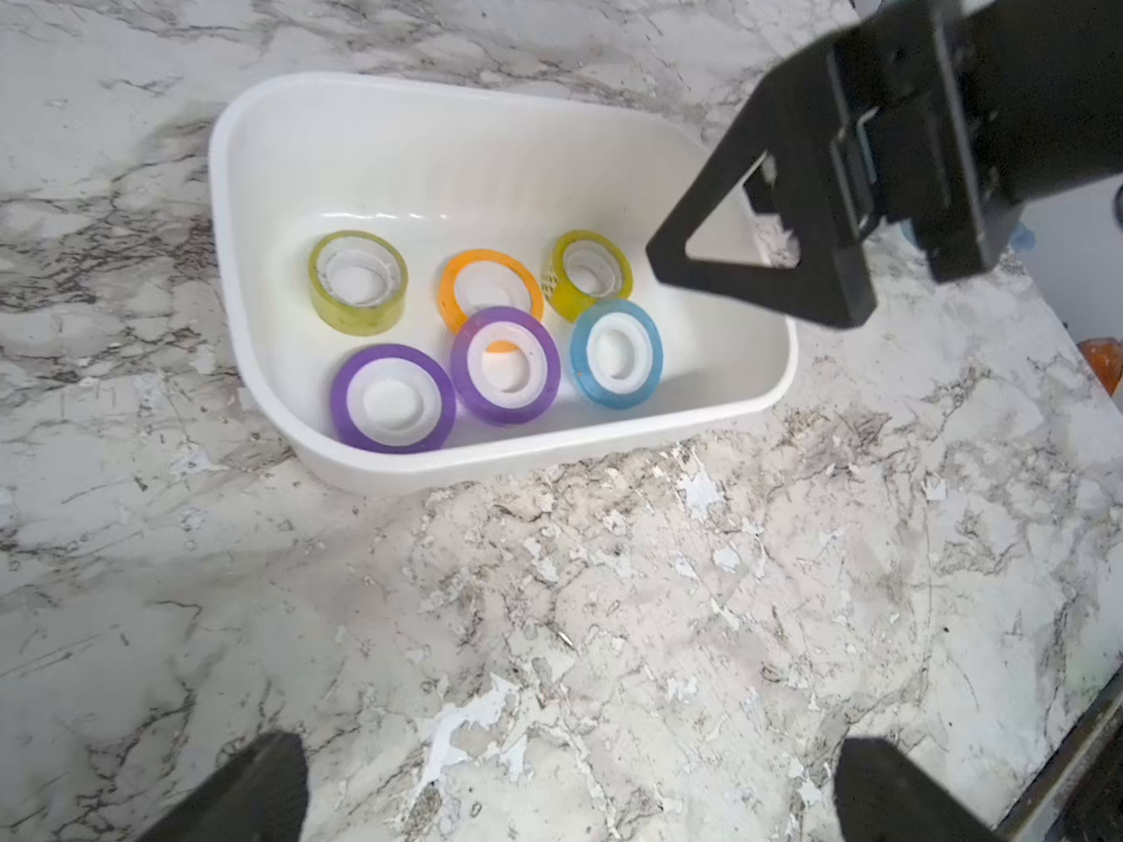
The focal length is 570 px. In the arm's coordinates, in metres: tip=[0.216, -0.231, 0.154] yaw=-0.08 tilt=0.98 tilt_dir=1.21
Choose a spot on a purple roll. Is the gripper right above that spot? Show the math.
Purple roll: at (496, 404)
Where the gripper would land: (425, 751)
Offset right in the image ≈ 0.016 m
Offset up in the image ≈ 0.136 m
Image right, in the arm's axes = (cos(yaw), sin(yaw)) = (cos(-0.08), sin(-0.08)) = (0.997, -0.080)
Image up, in the arm's axes = (-sin(yaw), cos(yaw)) = (0.080, 0.997)
Move = offset right × image right + offset up × image up = 0.016 × (0.997, -0.080) + 0.136 × (0.080, 0.997) = (0.027, 0.134) m
New position = tip + move = (0.216, -0.231) + (0.027, 0.134) = (0.243, -0.097) m
Length of the move = √(0.027² + 0.134²) = 0.137 m
Lined up (within 0.02 m)? 0.137 ≥ 0.02, so no
